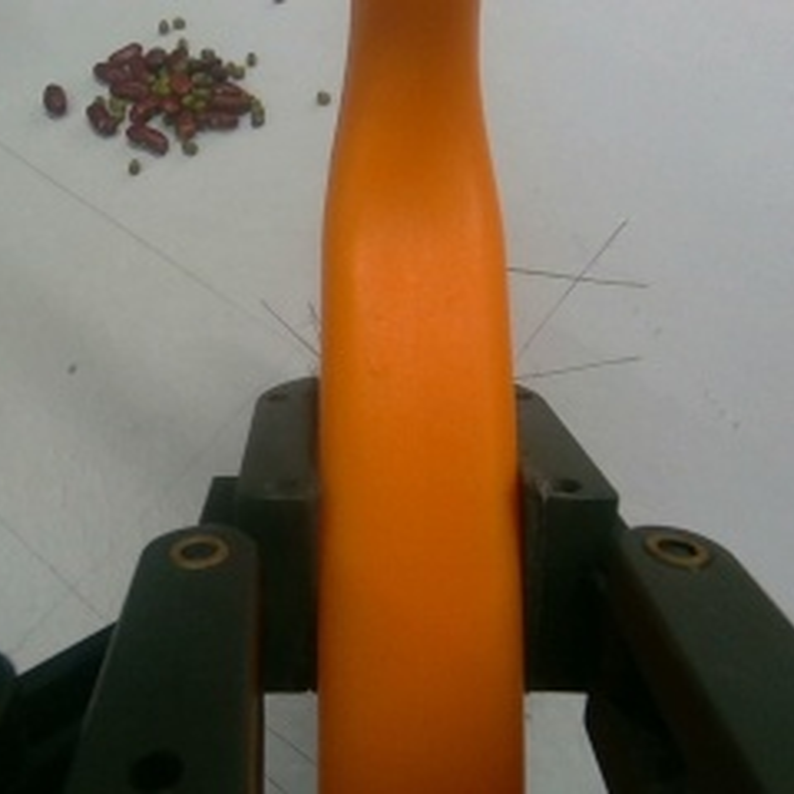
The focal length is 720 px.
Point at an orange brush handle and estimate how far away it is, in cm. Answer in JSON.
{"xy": [421, 544], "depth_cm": 7.9}
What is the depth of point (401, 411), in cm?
8.3
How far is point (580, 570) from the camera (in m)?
0.08
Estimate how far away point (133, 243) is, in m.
0.24
